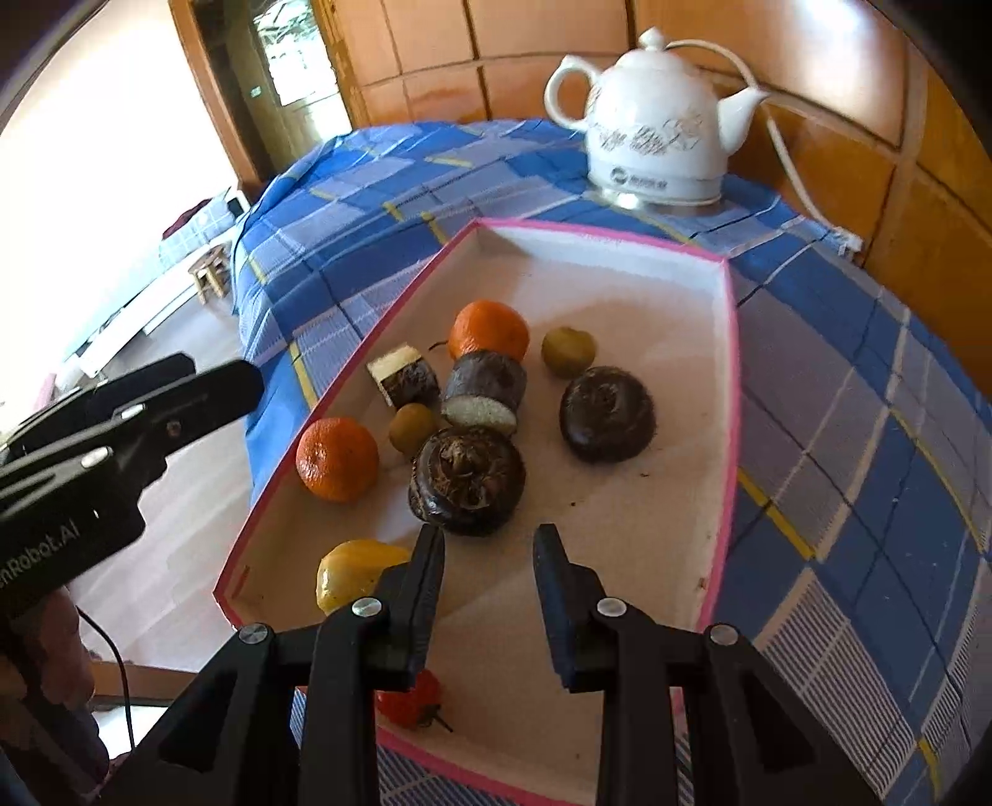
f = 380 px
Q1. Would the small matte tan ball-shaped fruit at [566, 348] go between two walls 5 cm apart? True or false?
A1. True.

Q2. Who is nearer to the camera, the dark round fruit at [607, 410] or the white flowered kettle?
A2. It looks like the dark round fruit is nearer.

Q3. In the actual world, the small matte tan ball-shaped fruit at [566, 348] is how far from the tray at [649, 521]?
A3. About 9.1 cm apart.

